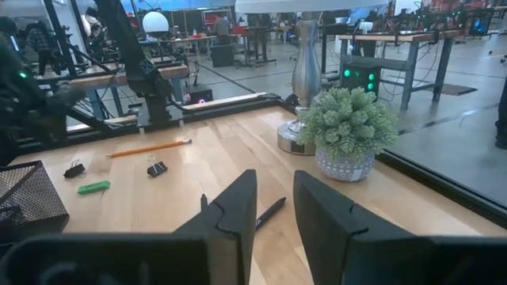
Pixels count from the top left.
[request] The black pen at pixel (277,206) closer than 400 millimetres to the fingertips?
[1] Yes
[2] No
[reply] 1
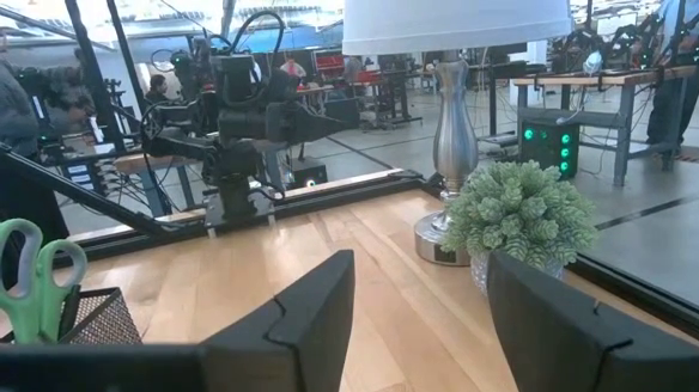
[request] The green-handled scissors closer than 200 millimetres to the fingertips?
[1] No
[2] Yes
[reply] 1
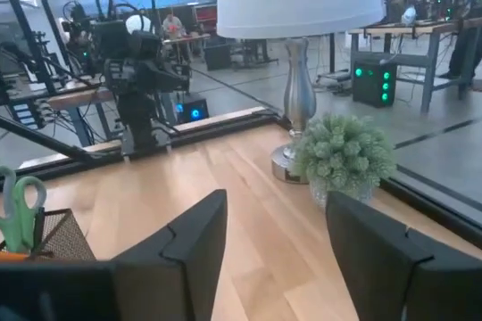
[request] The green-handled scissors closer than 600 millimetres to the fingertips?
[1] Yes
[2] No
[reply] 1
